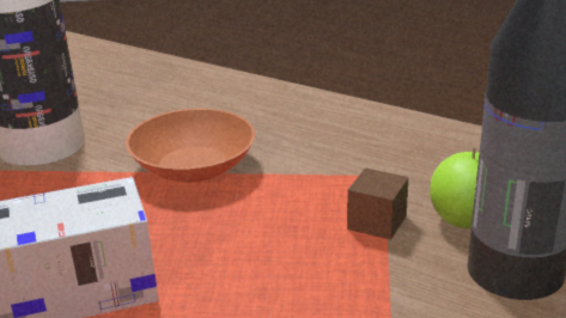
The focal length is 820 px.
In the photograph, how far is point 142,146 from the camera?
31.61 inches

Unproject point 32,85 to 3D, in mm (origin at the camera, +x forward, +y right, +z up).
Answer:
(778, -234, 68)

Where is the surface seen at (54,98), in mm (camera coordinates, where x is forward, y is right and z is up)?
(796, -219, 57)

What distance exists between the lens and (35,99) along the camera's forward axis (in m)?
0.785

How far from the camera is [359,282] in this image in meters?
0.635

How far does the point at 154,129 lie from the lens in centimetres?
82.2

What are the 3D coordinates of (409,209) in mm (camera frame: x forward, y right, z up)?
(723, 112, -45)

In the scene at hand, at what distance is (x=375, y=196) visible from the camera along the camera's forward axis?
670 millimetres

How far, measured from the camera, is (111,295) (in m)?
0.607

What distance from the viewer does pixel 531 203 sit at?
56.8 centimetres

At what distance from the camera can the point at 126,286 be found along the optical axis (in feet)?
1.993

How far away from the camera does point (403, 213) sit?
70.4 cm
